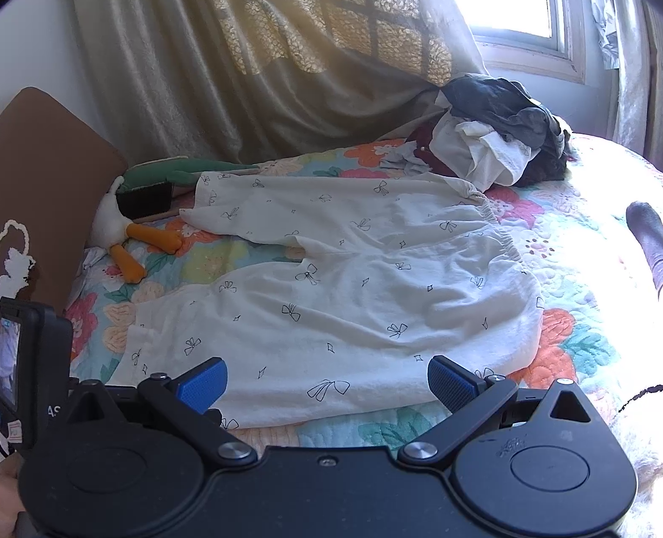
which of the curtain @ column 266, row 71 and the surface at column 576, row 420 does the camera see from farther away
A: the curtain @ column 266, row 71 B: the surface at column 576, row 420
A
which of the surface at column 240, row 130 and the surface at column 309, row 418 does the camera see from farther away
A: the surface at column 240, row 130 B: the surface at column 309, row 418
A
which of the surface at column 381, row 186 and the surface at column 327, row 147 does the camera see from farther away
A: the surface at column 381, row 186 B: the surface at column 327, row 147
B
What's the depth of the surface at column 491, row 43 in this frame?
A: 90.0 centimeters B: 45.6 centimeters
A
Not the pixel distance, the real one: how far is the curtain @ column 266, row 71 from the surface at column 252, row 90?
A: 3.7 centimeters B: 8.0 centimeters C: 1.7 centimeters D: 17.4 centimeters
B
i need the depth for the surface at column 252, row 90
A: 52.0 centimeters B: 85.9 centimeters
B
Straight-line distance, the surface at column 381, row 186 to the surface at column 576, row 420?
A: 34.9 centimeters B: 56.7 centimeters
B
